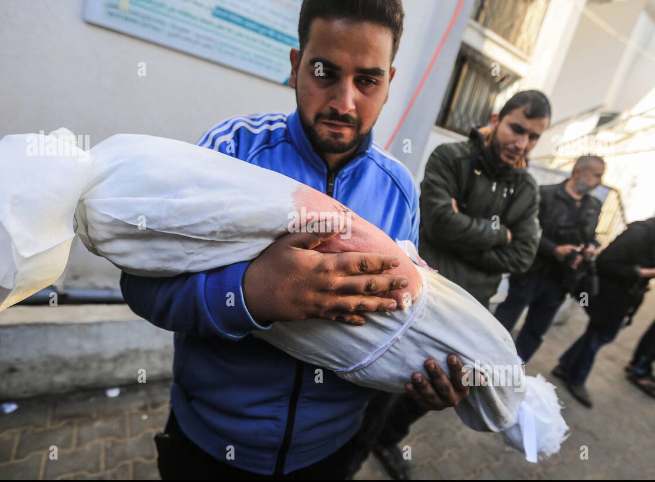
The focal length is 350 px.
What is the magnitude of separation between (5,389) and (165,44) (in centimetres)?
247

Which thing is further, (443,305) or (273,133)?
(273,133)

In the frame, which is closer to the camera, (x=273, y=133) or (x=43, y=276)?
(x=43, y=276)

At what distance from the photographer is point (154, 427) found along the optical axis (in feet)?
7.84

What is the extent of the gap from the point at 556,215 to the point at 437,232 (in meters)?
1.62

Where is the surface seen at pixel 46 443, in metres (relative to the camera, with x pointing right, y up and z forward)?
(-1.73, -1.25, 2.07)

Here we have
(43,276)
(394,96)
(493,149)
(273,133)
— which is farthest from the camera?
(394,96)

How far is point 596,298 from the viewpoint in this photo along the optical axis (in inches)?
141

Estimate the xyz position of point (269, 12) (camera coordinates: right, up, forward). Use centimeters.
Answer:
(-41, 160, 249)

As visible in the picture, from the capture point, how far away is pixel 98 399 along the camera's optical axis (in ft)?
8.05

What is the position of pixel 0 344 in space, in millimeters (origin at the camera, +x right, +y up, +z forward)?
(-2022, -638, 2089)

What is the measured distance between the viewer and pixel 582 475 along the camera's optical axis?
2.80 metres

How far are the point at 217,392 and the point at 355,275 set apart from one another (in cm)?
63

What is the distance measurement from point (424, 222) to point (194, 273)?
6.06ft

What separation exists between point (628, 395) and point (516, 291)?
2.21 m

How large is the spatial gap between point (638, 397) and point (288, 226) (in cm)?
516

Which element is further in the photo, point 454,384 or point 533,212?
point 533,212

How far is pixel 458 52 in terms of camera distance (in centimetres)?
431

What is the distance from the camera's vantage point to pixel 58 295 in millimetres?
2389

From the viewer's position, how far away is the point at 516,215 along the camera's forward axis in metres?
2.41

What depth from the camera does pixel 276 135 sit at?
1252 millimetres

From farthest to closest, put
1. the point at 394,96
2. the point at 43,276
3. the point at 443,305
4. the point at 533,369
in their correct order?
the point at 533,369 > the point at 394,96 > the point at 443,305 > the point at 43,276

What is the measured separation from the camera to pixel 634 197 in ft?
6.61
